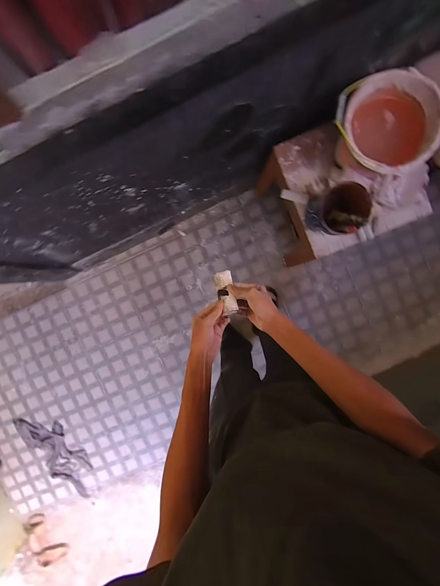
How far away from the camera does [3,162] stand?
478 mm

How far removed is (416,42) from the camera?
784 mm

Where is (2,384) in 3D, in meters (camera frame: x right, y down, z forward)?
(-1.337, 0.564, 1.511)

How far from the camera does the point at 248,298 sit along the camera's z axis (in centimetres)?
50.5

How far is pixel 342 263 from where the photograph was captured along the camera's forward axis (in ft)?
4.517

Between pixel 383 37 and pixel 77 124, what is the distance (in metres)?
0.813

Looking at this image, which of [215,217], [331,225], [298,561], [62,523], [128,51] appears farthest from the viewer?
[62,523]

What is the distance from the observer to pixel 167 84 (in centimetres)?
46.8

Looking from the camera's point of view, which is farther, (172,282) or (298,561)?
(172,282)

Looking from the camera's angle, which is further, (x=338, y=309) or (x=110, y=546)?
(x=110, y=546)

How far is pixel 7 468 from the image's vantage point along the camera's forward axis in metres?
1.543

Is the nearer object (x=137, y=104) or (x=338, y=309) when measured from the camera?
(x=137, y=104)

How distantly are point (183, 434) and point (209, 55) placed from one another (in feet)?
2.233

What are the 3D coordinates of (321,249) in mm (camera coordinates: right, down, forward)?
(391, -168, 943)

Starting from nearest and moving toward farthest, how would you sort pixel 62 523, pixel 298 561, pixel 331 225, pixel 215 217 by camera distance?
pixel 298 561 < pixel 331 225 < pixel 215 217 < pixel 62 523

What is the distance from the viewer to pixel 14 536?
1474mm

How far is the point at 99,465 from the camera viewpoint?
5.033ft

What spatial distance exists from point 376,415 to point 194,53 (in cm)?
67.4

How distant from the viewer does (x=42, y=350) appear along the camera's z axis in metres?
1.514

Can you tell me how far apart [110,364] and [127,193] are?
107.8 centimetres

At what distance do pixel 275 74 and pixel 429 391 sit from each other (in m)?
1.259

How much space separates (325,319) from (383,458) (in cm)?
128.2

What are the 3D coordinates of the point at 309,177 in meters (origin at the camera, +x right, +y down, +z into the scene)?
(0.338, -0.437, 0.927)
